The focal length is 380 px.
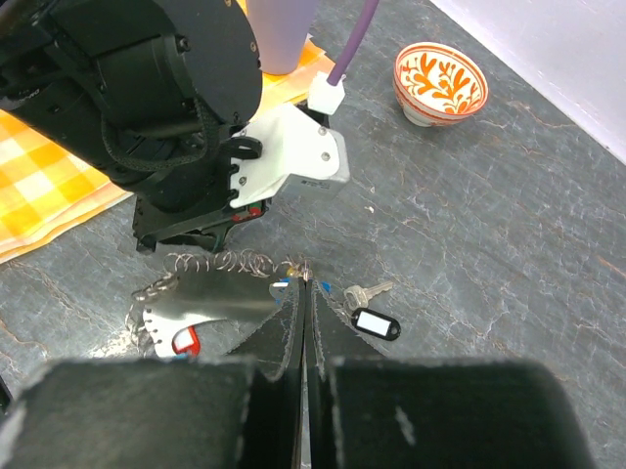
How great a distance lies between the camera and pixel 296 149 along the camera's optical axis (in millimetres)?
219

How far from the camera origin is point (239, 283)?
1.156 feet

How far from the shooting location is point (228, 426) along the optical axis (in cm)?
3.1

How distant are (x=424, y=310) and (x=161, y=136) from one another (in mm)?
296

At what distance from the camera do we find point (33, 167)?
0.36 meters

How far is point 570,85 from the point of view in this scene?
544 mm

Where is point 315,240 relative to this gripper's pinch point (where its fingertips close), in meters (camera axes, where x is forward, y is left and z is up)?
(0.238, -0.006, 0.015)

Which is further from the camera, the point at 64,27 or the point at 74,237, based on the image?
the point at 74,237

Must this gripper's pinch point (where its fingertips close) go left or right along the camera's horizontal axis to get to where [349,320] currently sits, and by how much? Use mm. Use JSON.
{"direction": "right", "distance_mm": 38}

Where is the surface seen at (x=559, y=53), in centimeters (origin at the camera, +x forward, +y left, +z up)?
(53.4, -35.1, 25.8)

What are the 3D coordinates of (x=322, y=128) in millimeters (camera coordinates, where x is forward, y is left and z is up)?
(233, -7, 65)

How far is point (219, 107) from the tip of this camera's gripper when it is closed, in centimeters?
8.0

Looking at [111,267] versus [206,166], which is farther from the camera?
[111,267]

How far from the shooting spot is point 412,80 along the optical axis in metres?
0.48

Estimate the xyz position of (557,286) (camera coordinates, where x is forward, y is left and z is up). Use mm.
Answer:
(415, -269, -56)

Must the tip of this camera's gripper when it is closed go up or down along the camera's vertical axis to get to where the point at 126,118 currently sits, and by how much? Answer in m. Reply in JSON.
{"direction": "up", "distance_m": 0.071}

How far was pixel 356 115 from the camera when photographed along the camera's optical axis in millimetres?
469

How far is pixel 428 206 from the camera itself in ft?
1.41

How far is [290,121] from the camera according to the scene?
225 mm

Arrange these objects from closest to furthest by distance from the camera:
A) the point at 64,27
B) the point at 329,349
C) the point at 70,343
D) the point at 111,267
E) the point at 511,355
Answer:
the point at 329,349 → the point at 64,27 → the point at 70,343 → the point at 111,267 → the point at 511,355

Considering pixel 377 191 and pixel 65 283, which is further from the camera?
pixel 377 191

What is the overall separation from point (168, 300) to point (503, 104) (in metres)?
0.50

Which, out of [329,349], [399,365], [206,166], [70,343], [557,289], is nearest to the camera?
[399,365]

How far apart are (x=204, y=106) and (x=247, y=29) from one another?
0.05 meters

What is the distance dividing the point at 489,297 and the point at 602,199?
0.23m

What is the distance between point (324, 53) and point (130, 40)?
408mm
